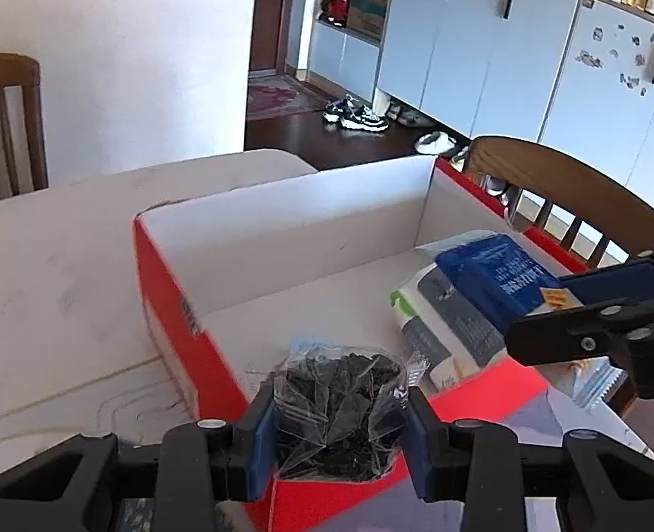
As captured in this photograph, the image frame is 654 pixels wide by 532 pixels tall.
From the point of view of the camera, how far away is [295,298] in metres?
0.45

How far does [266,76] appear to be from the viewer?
307.5cm

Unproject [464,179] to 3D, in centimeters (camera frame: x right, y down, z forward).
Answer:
(12.2, -7.7, 45.8)

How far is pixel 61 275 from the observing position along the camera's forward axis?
439 millimetres

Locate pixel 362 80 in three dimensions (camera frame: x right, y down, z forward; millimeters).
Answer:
(186, -996, 2730)

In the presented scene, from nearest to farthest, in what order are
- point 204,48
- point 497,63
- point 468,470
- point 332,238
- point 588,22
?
point 468,470 → point 332,238 → point 204,48 → point 588,22 → point 497,63

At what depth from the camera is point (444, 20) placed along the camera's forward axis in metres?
2.15

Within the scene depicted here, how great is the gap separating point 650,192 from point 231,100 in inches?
57.39

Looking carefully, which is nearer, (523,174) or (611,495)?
(611,495)

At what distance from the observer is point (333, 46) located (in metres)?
2.84

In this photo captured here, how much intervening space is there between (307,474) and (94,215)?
468 millimetres

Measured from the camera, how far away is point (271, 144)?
2383mm

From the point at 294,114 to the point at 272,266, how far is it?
2.38m

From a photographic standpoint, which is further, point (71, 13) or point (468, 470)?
point (71, 13)

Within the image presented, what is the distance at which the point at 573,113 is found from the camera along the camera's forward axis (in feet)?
5.94

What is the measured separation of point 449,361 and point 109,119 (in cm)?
108.0

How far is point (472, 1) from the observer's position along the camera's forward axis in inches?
78.87

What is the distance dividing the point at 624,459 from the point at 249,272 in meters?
0.37

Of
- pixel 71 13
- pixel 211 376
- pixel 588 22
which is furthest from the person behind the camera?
pixel 588 22

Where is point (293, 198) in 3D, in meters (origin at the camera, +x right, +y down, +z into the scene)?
(-0.026, -0.052, 0.412)

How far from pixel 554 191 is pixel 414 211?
1.215 feet

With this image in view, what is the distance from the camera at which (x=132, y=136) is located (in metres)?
1.23
